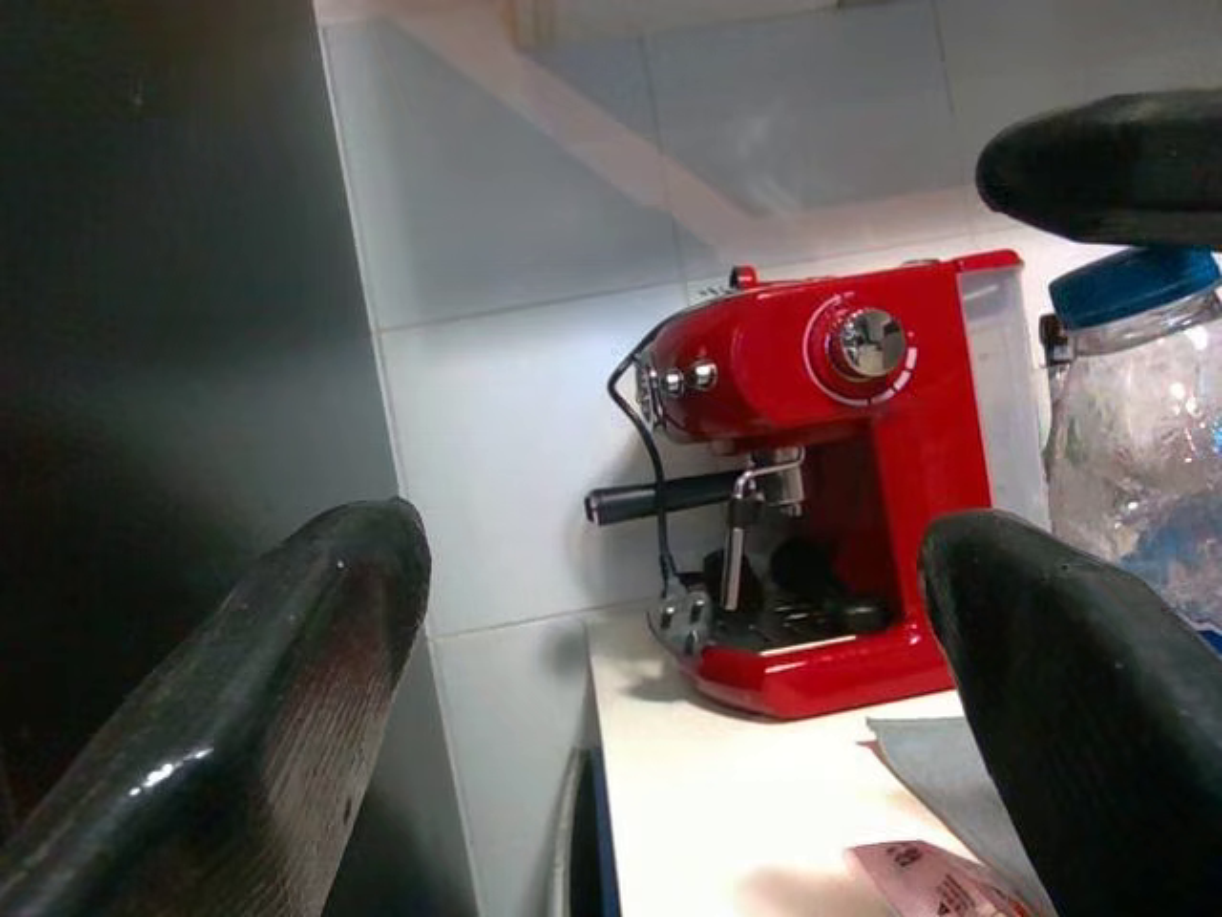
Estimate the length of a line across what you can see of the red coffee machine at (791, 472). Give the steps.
True span ≈ 27.4 cm
Edge pixels: (763, 713), (815, 279)
Span in pixels = √((815 - 763)² + (713 - 279)²) = 437 px
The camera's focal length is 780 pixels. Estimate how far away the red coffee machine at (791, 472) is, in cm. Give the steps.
Distance = focal length · true span / span in pixels = 780 · 27.4 / 437 = 48.9 cm
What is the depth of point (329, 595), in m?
0.070
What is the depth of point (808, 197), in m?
0.722
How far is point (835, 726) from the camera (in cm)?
45.9
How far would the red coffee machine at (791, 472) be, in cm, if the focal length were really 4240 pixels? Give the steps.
Distance = focal length · true span / span in pixels = 4240 · 27.4 / 437 = 265.8 cm
